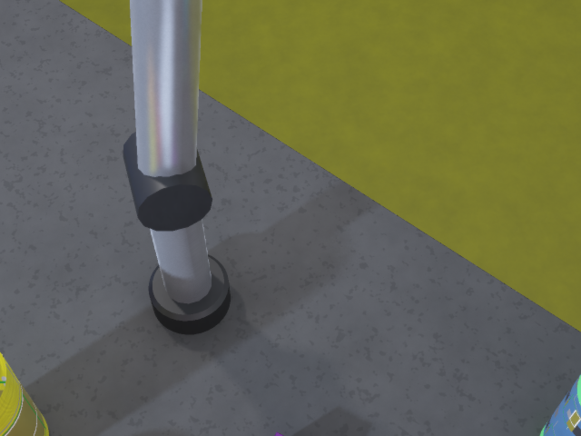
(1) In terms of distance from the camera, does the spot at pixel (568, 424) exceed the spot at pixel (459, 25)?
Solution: no
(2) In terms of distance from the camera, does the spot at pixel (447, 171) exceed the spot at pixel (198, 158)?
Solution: yes
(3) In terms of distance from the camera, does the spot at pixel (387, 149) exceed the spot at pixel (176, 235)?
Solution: yes
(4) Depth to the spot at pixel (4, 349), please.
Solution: 752 millimeters
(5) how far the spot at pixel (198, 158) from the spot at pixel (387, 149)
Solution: 1181 millimeters
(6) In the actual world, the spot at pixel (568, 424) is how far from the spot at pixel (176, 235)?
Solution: 331 millimeters
